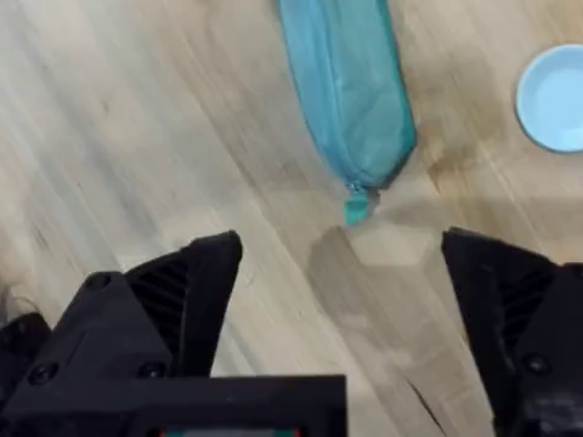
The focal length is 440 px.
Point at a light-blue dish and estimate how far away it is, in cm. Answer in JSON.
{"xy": [572, 97], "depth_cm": 34.1}
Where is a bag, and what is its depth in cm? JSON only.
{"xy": [340, 46], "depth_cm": 28.0}
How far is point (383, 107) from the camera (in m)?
0.305
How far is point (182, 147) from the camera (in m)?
0.393
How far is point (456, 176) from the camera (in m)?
0.366
